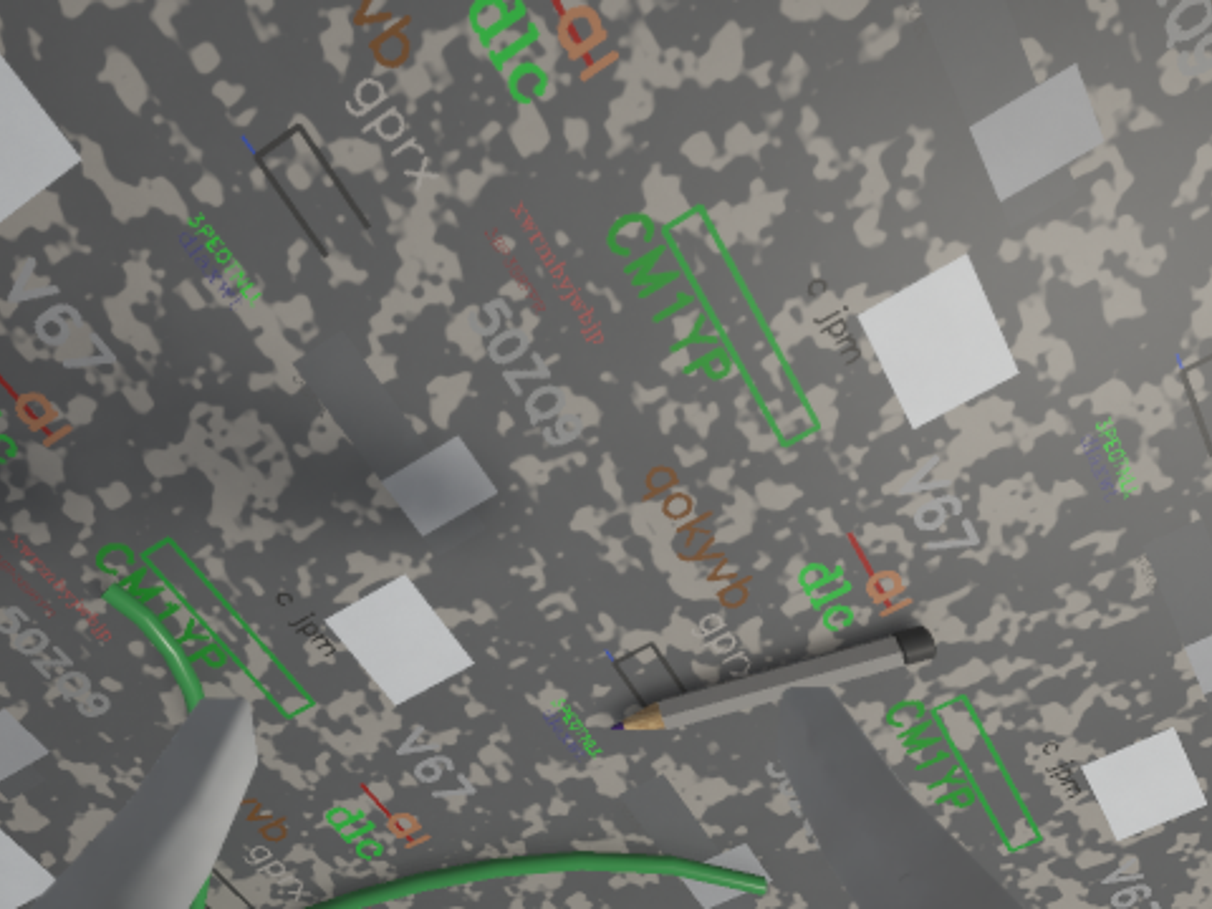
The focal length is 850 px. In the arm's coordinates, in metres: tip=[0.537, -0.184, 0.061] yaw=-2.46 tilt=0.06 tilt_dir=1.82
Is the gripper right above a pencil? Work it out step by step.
Pencil: pixel (784, 675)
Where the gripper would land: (522, 525)
Offset right in the image ≈ 0.077 m
Offset up in the image ≈ -0.045 m
Image right, in the arm's axes = (cos(yaw), sin(yaw)) = (cos(-2.46), sin(-2.46)) = (-0.777, -0.630)
Image up, in the arm's axes = (-sin(yaw), cos(yaw)) = (0.630, -0.777)
Move = offset right · image right + offset up · image up = 0.077 · (-0.777, -0.630) + (-0.045) · (0.630, -0.777) = (-0.088, -0.014) m
New position = tip + move = (0.537, -0.184) + (-0.088, -0.014) = (0.449, -0.198) m
Distance to move = √((-0.088)² + (-0.014)²) = 0.089 m
Lined up (within 0.02 m)? 0.089 ≥ 0.02, so no
